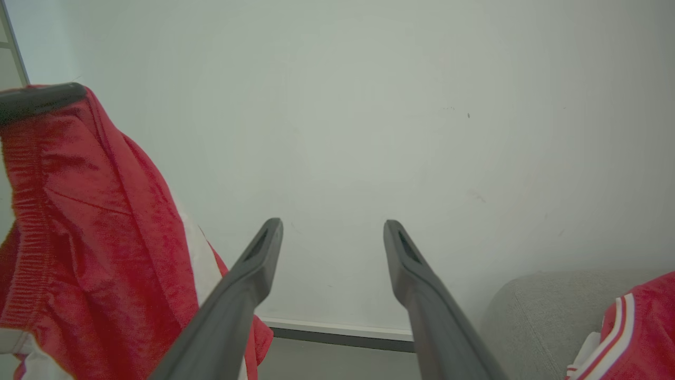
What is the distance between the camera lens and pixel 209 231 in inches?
29.67

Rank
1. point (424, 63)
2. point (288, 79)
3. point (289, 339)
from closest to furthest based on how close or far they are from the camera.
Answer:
point (424, 63) → point (288, 79) → point (289, 339)

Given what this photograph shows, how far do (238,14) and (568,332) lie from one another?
2.558 feet

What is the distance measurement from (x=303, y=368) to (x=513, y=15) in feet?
2.993

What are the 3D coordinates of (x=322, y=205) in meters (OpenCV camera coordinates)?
(-0.027, -0.013, 0.633)

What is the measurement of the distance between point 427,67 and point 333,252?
459mm

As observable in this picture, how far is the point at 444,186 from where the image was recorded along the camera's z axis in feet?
1.778

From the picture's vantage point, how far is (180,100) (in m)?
0.636

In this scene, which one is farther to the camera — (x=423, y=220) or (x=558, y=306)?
(x=423, y=220)

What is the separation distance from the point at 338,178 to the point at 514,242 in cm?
40.8

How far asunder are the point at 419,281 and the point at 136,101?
865 millimetres

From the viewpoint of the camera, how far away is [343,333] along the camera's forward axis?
0.738 meters

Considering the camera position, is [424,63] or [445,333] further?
[424,63]

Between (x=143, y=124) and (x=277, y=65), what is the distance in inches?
16.86

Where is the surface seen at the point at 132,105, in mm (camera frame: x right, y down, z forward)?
(-543, -283, 680)

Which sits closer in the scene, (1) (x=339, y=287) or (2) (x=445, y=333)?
(2) (x=445, y=333)

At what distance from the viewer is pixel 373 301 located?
69.2cm

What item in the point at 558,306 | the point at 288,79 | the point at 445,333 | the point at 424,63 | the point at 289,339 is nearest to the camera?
the point at 445,333

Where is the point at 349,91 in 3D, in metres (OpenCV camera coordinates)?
(0.033, -0.245, 0.529)

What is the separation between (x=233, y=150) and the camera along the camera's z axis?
646 mm

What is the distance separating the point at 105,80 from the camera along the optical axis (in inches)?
26.47

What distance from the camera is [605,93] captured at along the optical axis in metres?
0.412

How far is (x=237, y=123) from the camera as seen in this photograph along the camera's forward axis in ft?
2.027
